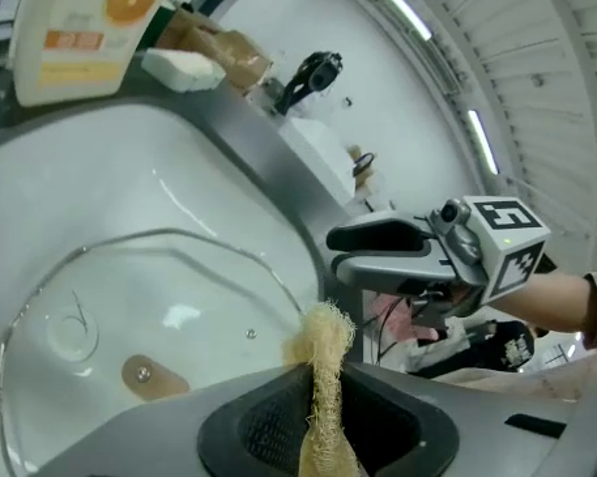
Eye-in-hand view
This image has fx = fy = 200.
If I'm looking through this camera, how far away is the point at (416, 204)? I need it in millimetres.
4300 mm
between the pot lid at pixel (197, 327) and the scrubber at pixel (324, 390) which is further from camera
the pot lid
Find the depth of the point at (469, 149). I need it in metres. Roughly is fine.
3.11 m
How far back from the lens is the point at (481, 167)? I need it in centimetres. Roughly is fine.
320 cm
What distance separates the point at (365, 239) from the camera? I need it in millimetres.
202 mm
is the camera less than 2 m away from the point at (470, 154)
no
